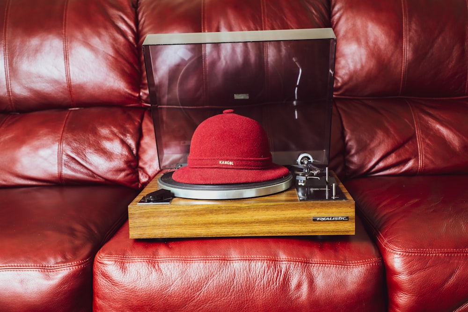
### how wide would u say the record player at (261,97) is
I need it in feet. Reply in plain English.
That'd be about 1.5 ft.

### Determine whether the clear plastic dust cover at (244,88) is narrower than 0.71 ft. (yes/no)
No.

### How far does the camera sit from the turntable platter at (224,188), in feet? Reply in plain English.
4.0 ft, roughly.

### Camera-to-clear plastic dust cover at (244,88) range, in feet? Reply in plain English.
The clear plastic dust cover at (244,88) sits about 4.9 ft away.

### Bigger in real life: the turntable platter at (224,188) or the wooden turntable base at (240,215)? Reply in plain English.
It's the wooden turntable base.

### Quick check: how far is the record player at (261,97) from the red bucket hat at (229,153), in feet? Reply in plain English.
Somewhere around 0.9 ft.

